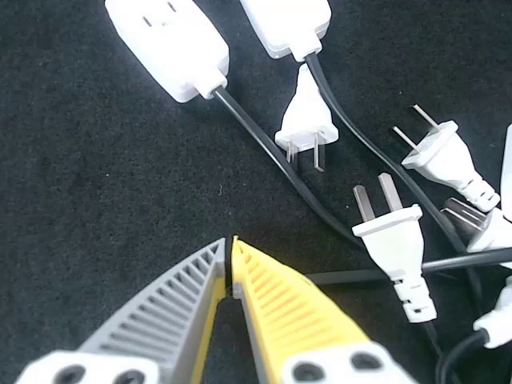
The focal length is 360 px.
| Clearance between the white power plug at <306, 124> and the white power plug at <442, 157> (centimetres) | 3 |
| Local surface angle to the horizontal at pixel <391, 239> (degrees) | 31 |
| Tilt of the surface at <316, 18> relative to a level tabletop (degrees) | 10 |
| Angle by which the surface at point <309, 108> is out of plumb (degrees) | 59 |
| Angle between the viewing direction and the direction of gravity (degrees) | 11 |
